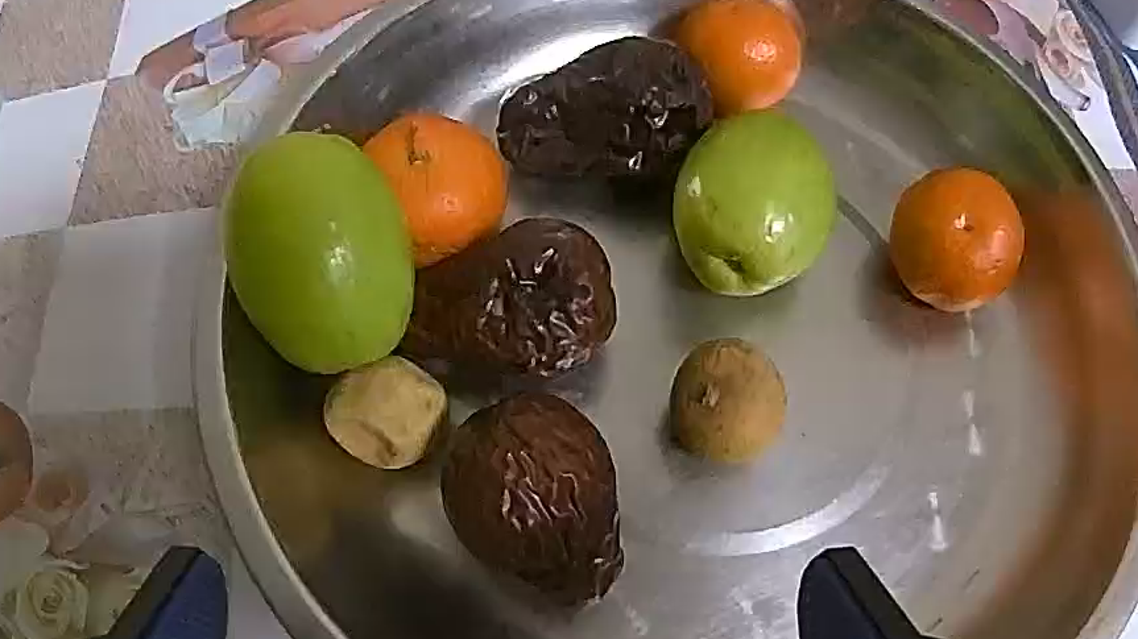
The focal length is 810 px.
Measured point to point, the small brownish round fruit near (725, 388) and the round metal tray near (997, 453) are 81 mm apart.
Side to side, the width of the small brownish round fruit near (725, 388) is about 25 mm.
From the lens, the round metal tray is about 175 mm away.
